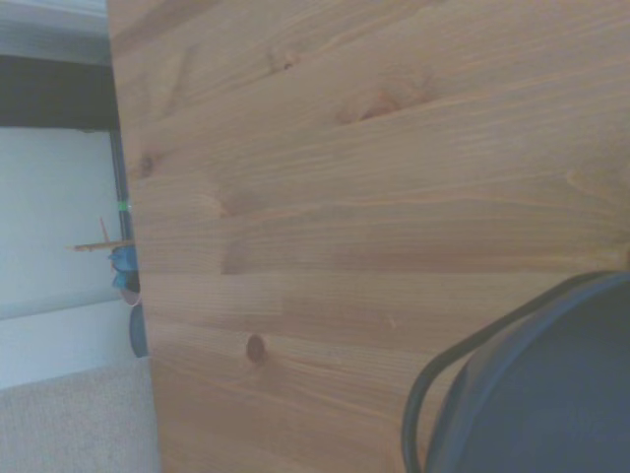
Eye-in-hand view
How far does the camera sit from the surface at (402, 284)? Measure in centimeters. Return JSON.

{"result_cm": 35.4}

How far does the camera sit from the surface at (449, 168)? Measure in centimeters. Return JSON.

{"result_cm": 32.2}

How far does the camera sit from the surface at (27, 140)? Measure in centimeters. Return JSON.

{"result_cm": 195.1}

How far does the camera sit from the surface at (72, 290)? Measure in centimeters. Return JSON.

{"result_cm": 206.4}

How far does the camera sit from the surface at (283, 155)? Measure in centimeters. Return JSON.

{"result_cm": 42.3}

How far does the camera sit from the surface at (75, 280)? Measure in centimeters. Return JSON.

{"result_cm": 206.7}

